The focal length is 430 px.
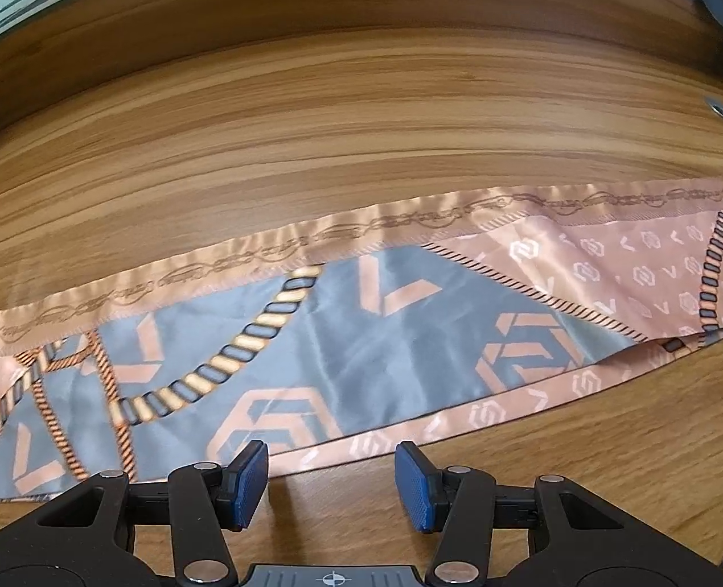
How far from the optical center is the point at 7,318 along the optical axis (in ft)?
0.70

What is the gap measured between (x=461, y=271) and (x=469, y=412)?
7.7 centimetres

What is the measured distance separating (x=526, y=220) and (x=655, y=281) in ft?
0.30

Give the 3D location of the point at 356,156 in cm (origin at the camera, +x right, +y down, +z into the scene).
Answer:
(-0.3, -9.3, 27.9)

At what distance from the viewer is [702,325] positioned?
0.651ft

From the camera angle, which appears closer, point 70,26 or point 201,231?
point 201,231

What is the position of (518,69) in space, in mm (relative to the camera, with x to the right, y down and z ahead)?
(160, -229, 368)

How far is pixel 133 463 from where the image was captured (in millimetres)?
165

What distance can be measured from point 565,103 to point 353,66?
19.9 cm

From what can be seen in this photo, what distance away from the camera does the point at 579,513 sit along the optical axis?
2.86 inches

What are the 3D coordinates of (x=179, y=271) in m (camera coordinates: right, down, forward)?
(-0.103, -0.014, 0.227)

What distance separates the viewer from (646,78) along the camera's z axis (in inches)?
15.50

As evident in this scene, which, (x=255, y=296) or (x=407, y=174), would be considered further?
(x=407, y=174)

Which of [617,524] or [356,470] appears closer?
[617,524]

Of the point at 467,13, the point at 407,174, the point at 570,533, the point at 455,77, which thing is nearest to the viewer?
the point at 570,533

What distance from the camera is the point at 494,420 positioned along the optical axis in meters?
0.18

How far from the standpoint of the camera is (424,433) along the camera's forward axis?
0.572 feet

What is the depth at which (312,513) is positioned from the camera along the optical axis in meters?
0.16

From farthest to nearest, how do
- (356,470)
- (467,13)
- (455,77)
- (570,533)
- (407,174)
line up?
(467,13), (455,77), (407,174), (356,470), (570,533)

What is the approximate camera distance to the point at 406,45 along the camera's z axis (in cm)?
39.7

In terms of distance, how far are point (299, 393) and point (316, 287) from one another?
0.189 feet

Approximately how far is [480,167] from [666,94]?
349 millimetres
